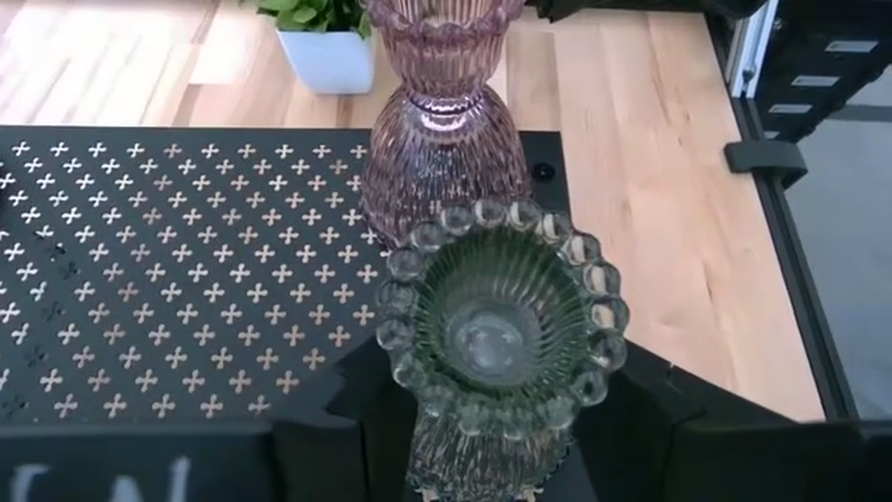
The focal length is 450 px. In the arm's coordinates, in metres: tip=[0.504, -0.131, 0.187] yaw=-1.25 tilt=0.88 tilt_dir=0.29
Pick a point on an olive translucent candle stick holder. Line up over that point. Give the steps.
Olive translucent candle stick holder: at (496, 314)
Going straight down, the gripper lands at: (491, 334)
Error right in the image ~ -0.003 m
Error up in the image ~ -0.009 m (measured in the arm's xy plane; from this camera angle, the point appears above the landing spot)
Image right, in the arm's axes = (cos(yaw), sin(yaw)) = (cos(-1.25), sin(-1.25)) = (0.315, -0.949)
Image up, in the arm's axes = (-sin(yaw), cos(yaw)) = (0.949, 0.315)
Move = error right * image right + error up * image up = -0.003 * (0.315, -0.949) + (-0.009) * (0.949, 0.315) = (-0.009, 0.000) m
New position = tip + move = (0.504, -0.131) + (-0.009, 0.000) = (0.495, -0.131) m
Distance to move = sqrt((-0.009)**2 + 0.000**2) = 0.009 m
Lined up before the move (within 0.02 m)? 0.009 < 0.02, so yes
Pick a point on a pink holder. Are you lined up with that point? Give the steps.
Pink holder: at (445, 126)
Going straight down, the gripper lands at: (491, 334)
Error right in the image ~ -0.011 m
Error up in the image ~ 0.058 m
Image right, in the arm's axes = (cos(yaw), sin(yaw)) = (cos(-1.25), sin(-1.25)) = (0.315, -0.949)
Image up, in the arm's axes = (-sin(yaw), cos(yaw)) = (0.949, 0.315)
Move = error right * image right + error up * image up = -0.011 * (0.315, -0.949) + 0.058 * (0.949, 0.315) = (0.052, 0.029) m
New position = tip + move = (0.504, -0.131) + (0.052, 0.029) = (0.556, -0.102) m
Distance to move = sqrt(0.052**2 + 0.029**2) = 0.060 m
Lined up (within 0.02 m)? 0.060 >= 0.02, so no
